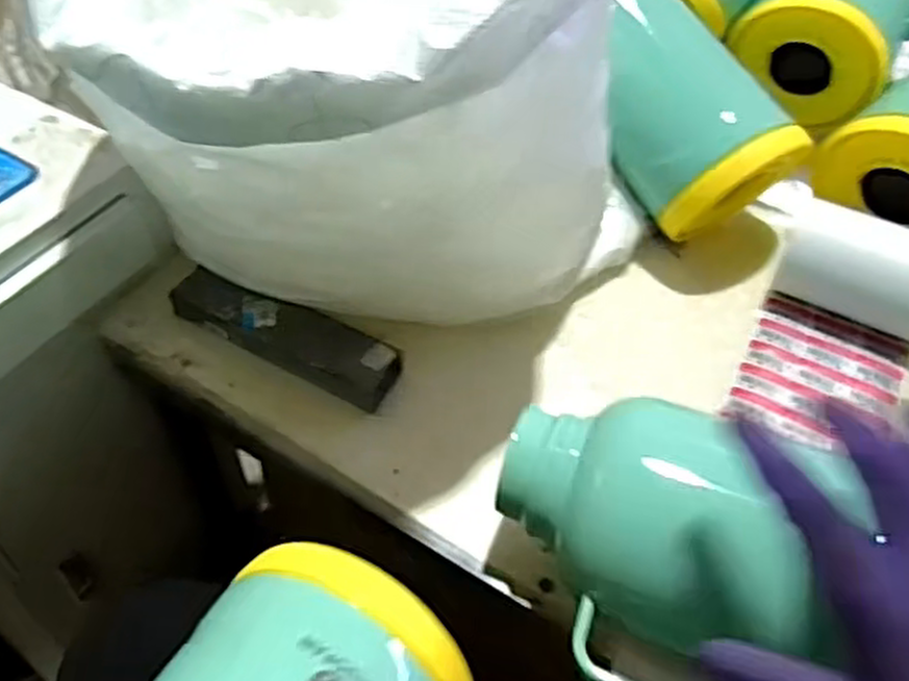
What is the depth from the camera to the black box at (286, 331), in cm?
63.0
